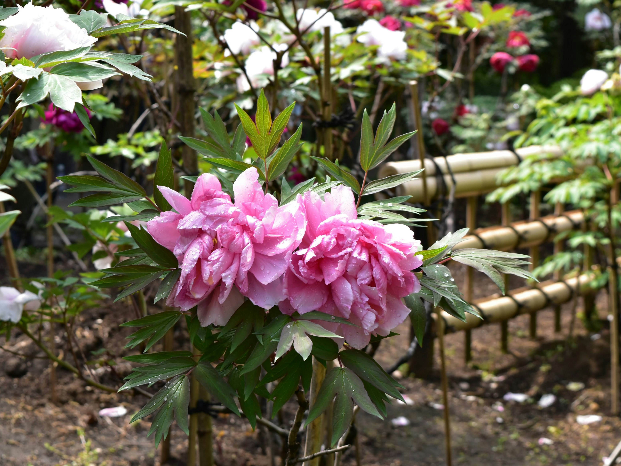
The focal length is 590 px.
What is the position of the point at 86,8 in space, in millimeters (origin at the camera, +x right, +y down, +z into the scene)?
(-458, -458, 1205)

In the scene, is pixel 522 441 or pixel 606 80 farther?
pixel 606 80

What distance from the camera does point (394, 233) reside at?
554 mm

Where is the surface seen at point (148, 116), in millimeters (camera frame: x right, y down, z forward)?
(-1038, -746, 3767)

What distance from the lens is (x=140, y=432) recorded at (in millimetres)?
1983

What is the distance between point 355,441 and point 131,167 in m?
1.47

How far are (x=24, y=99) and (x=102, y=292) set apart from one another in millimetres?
1220

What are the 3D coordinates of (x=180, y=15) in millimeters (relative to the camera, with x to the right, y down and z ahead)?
(-287, -481, 1301)

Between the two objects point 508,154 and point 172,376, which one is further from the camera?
point 508,154

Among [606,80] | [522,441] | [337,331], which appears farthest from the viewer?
[606,80]

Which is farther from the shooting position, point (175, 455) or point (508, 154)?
point (508, 154)

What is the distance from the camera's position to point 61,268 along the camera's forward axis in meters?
3.61

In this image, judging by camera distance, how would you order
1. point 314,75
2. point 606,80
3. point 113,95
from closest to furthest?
1. point 314,75
2. point 606,80
3. point 113,95

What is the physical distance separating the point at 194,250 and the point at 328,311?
138 mm

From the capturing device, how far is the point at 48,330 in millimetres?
2673

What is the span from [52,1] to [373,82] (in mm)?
1405

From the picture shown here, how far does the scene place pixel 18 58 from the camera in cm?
60

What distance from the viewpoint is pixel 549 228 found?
283 centimetres

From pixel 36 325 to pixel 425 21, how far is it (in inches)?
81.4

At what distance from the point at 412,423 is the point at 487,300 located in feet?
2.37

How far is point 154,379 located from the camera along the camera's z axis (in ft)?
1.93

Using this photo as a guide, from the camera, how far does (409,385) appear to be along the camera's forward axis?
249 cm

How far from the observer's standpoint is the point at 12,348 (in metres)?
2.43
